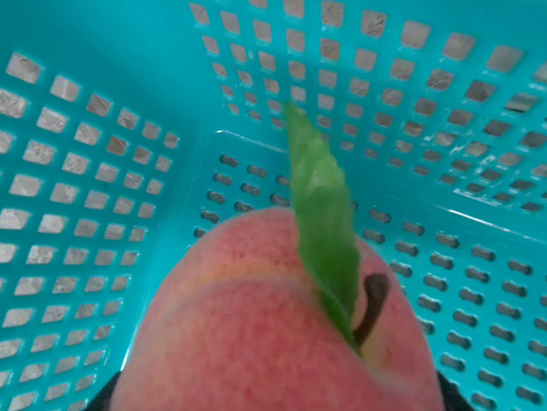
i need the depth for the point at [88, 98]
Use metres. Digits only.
0.124
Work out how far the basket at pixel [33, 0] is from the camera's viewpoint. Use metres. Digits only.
0.100
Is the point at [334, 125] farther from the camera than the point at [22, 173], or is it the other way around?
point at [334, 125]
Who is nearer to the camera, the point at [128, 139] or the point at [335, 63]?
point at [335, 63]
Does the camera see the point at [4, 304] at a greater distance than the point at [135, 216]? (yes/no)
no
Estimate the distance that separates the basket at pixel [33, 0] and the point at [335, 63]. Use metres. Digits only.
0.086
